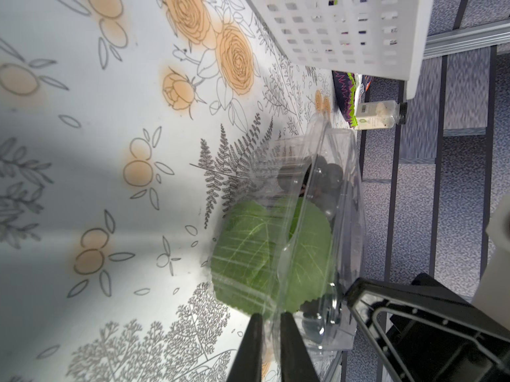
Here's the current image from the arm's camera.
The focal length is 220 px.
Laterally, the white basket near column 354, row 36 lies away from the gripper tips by 0.054 m right.
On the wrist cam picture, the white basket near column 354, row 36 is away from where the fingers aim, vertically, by 0.109 m up.
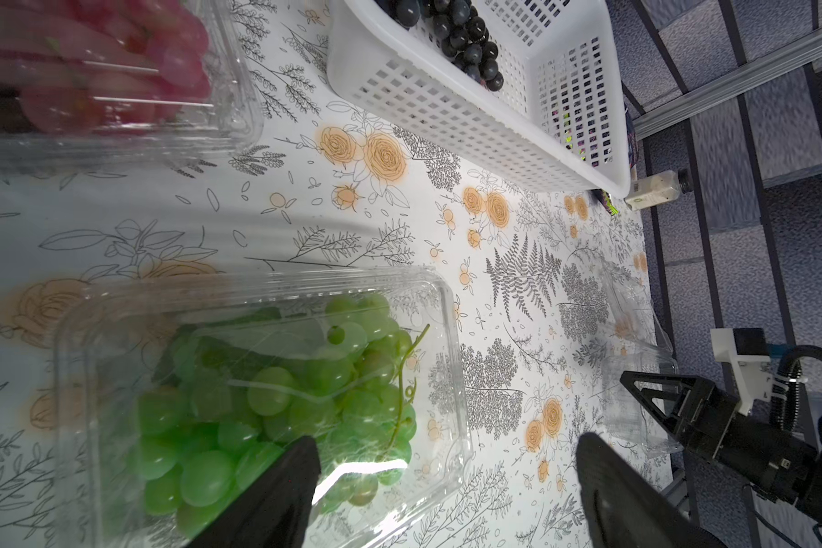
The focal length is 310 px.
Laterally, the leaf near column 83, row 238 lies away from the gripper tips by 0.171 m left.
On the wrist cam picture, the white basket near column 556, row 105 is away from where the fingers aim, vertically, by 0.088 m up.
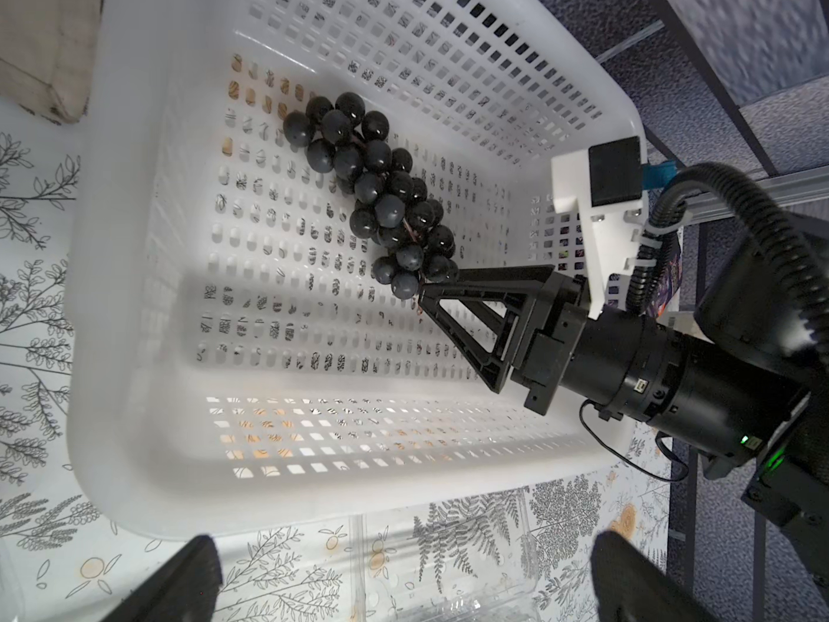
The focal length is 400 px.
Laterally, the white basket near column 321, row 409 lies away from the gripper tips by 0.048 m left.
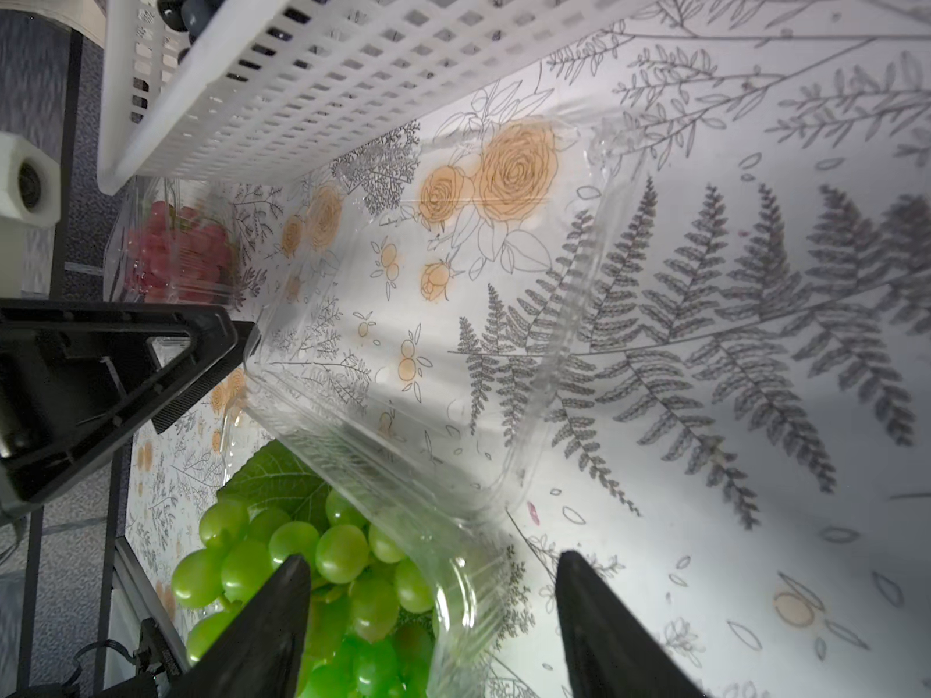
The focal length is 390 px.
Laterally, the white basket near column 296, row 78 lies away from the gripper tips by 0.052 m left.
